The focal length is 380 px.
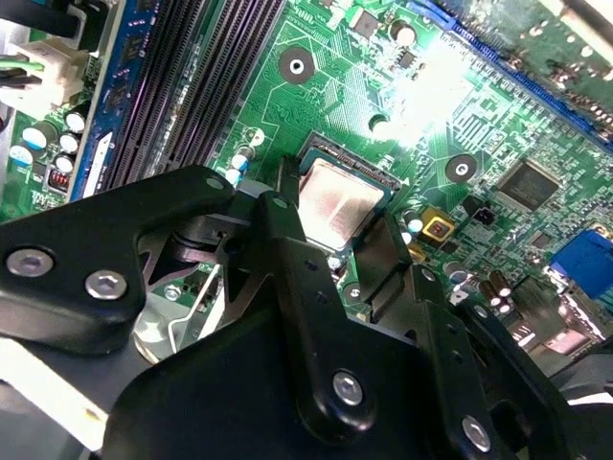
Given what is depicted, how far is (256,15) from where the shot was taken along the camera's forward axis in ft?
0.388

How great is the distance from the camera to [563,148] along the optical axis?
0.145m

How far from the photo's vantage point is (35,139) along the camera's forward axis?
13.3 centimetres

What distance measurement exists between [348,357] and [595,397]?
0.406 ft

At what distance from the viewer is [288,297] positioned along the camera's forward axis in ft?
0.260

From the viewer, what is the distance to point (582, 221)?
16.3cm

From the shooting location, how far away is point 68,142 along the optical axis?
0.426 ft

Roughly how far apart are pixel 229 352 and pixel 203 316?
0.120 meters

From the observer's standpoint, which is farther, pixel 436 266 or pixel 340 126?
pixel 436 266

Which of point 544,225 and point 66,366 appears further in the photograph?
point 544,225

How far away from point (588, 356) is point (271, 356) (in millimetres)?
123

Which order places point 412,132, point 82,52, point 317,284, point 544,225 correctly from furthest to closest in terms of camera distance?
point 544,225 > point 412,132 > point 82,52 > point 317,284

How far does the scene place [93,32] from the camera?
0.354 feet

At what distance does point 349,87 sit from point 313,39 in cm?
2.0

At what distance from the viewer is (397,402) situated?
75mm

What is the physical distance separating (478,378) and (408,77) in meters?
0.097

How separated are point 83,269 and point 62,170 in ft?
0.296

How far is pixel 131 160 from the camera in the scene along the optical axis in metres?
0.140

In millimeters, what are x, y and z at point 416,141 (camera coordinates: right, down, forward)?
(42, -32, 143)

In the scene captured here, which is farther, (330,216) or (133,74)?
(330,216)

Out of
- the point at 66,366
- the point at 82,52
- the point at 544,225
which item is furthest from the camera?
the point at 544,225

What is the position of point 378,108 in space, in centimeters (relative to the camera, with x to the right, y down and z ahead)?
(2.6, -4.3, 13.6)

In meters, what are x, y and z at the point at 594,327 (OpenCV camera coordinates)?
(0.112, 0.039, 0.145)
